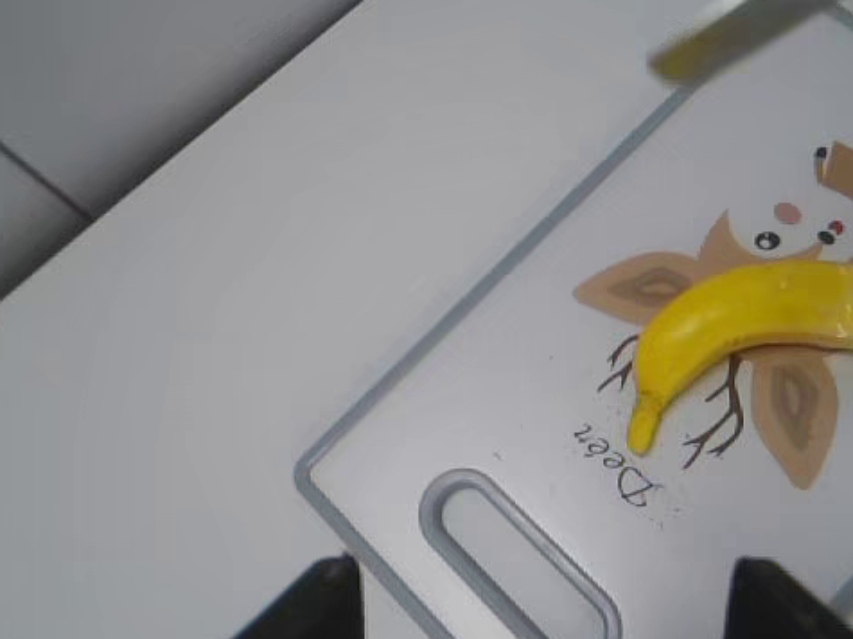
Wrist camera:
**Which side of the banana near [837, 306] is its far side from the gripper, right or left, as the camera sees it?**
Right.

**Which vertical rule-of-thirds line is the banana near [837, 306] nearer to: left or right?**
Right.

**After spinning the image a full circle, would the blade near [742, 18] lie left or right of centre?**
Right.

